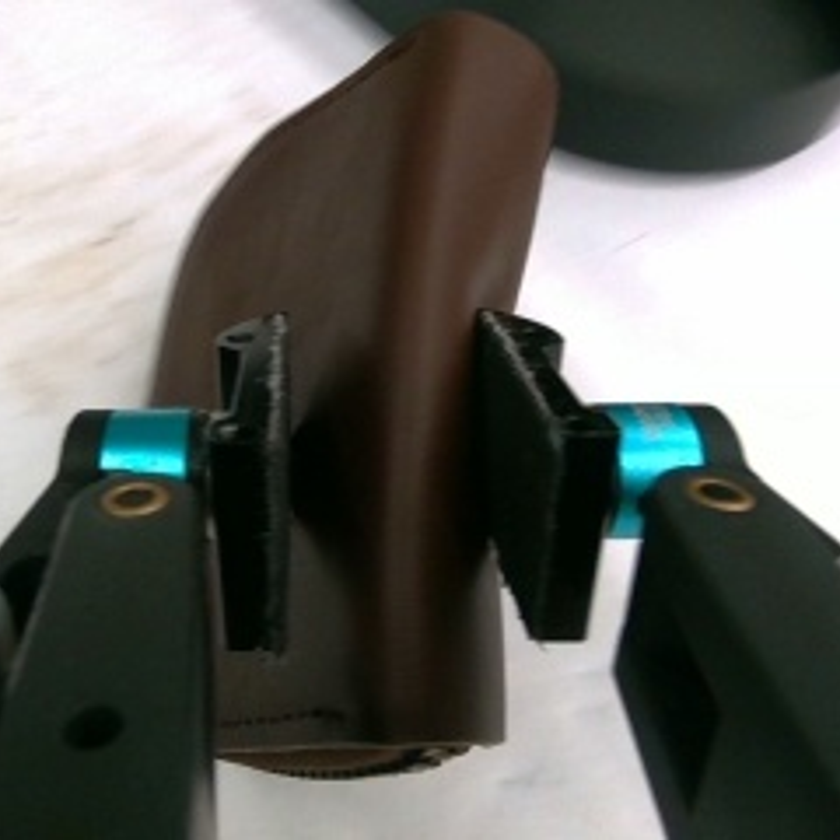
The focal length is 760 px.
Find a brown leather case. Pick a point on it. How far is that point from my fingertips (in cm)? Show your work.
Where the fingertips would meet: at (381, 463), depth ≈ 11.2 cm
Brown leather case: at (365, 225), depth ≈ 11.6 cm
Ahead = object depth - fingertip depth = 11.6 - 11.2 = 0.4 cm
Right of the fingertips ≈ -0.2 cm
Down from the fingertips ≈ -3.6 cm
Total distance = √(ahead² + right² + down²) = √(0.4² + (-0.2)² + (-3.6)²) = 3.6 cm
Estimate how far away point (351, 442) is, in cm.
10.2
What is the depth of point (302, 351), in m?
0.121
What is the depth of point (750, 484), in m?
0.078
